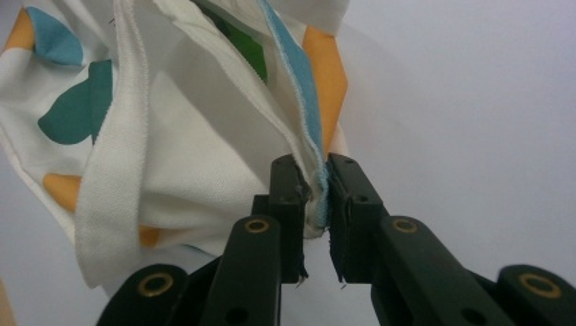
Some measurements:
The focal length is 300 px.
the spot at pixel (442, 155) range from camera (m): 0.21
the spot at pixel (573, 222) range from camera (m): 0.18
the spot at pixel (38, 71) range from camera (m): 0.24
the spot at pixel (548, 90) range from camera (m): 0.22
